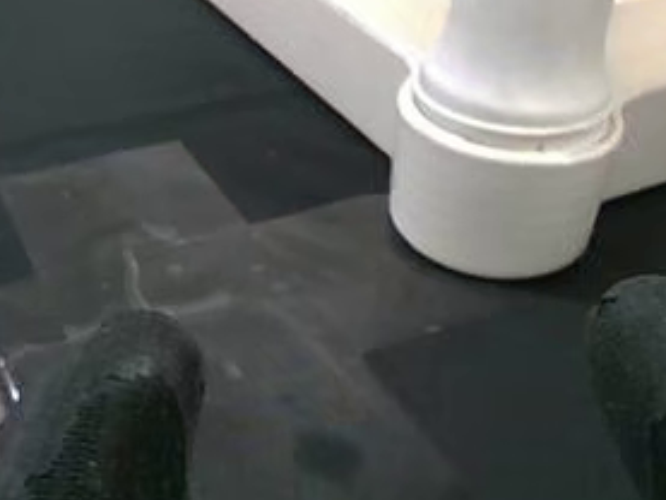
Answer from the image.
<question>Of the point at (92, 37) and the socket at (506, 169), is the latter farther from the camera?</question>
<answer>no</answer>
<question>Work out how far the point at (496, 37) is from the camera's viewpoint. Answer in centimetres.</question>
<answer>It's roughly 21.4 centimetres from the lens.</answer>
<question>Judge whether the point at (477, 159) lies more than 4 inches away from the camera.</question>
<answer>yes</answer>
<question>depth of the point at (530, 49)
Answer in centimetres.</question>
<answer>Somewhere near 21.3 centimetres.</answer>
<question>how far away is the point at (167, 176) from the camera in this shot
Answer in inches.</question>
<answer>I'd say 10.9 inches.</answer>
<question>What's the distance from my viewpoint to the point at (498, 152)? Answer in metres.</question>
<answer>Approximately 0.222 metres.</answer>
